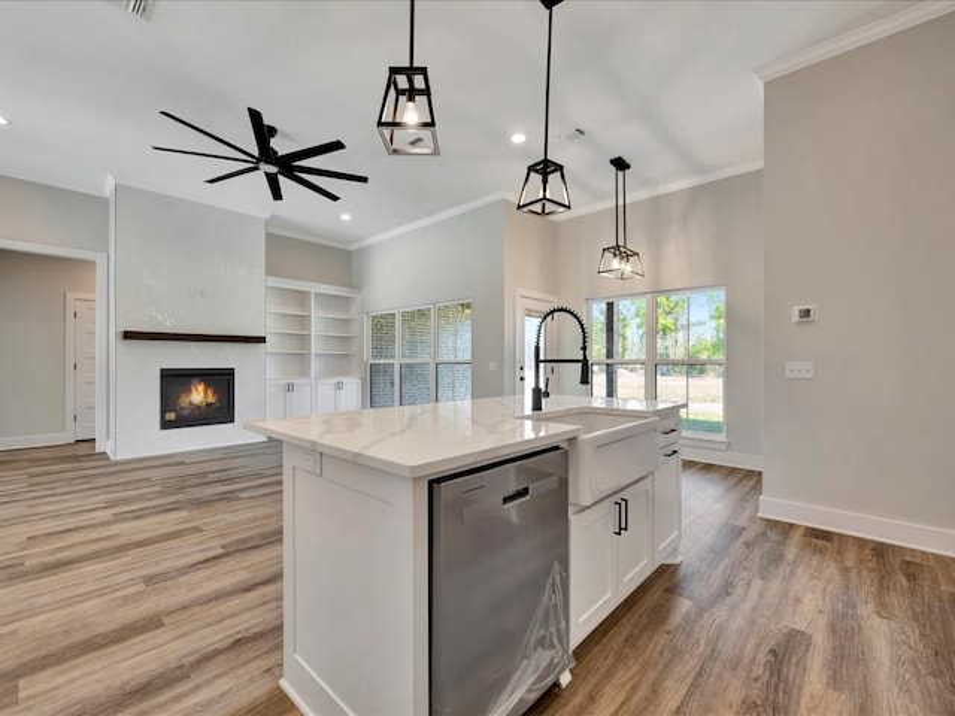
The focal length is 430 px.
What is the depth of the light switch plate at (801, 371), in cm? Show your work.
Endpoints: (784, 370), (814, 370)
True size ≈ 21.0 cm
Size in the image = 814 - 784 = 30 px
Depth = focal length * true size / size in the image = 430 * 21.0 / 30 = 301.0 cm
